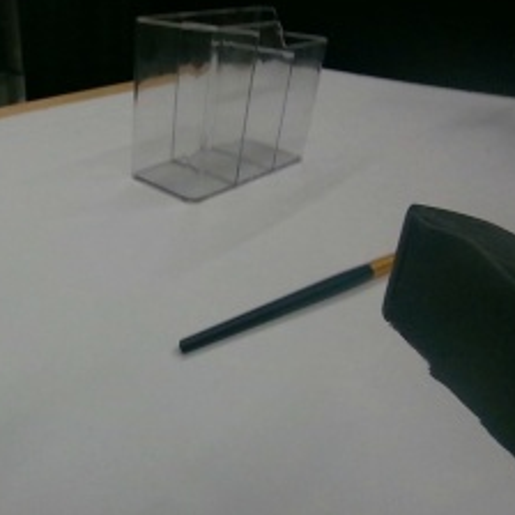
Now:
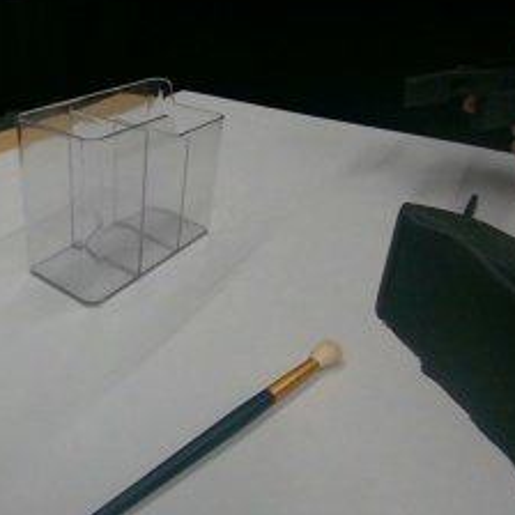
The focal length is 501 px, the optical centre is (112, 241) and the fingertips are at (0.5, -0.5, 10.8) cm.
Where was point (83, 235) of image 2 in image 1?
[184, 154]
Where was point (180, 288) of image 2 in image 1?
[274, 201]
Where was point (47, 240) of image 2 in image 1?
[149, 156]
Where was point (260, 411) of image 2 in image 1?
[355, 283]
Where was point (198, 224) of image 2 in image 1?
[293, 153]
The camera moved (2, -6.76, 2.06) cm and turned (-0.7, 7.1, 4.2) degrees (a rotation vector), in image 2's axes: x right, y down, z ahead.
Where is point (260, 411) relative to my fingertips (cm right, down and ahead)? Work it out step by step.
Same point in image 1: (355, 283)
Lens distortion: small
Corrected for the turn = (355, 283) rotated by (0.7, -7.1, -4.2) degrees = (284, 260)
Parallax in y = 260 - 411 = -151 px
Pixels from centre = 260 - 241 = 19 px
Depth = (focal length · move down - pixels from centre · move ahead) / parallax = (501 · (-6.76) - 19 · 2.06) / (-151) = (-3386.76 - 39.14) / (-151) = -3425.9 / (-151) = 22.7 cm
Right of the camera = (x - centre x) · depth / focal length = (260 - 112) · 22.7 / 501 = 6.7 cm
Down from the camera = (y - centre y) · depth / focal length = (411 - 241) · 22.7 / 501 = 7.7 cm
Offset = (right, down, depth) - fingertips = (6.7, 7.7, 22.7) - (0.5, -0.5, 10.8) = (6.2, 8.2, 11.9) cm
Between the fingers? no
